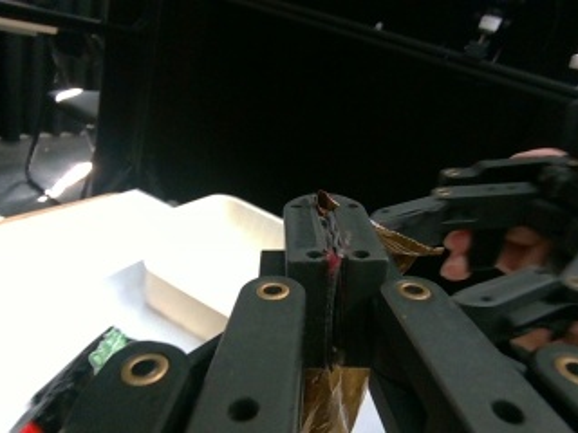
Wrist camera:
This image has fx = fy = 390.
Question: Point [405, 345] and point [546, 170]: how much farther off is the second one?
Answer: 13.6 cm

Question: How far is point [405, 345] located from point [546, 170]?
Answer: 18.1 cm

Question: Depth-wise, point [100, 275] or point [205, 318]: which comes first?
Answer: point [205, 318]

Question: in the picture how much farther away point [197, 163] is than point [111, 213]
Answer: 81.6 cm

Question: Judge whether point [288, 285] lies more than 20 cm away from the camera.
Answer: no

Question: How far is it from point [111, 213] over to point [288, 285]?
Answer: 52.2 cm

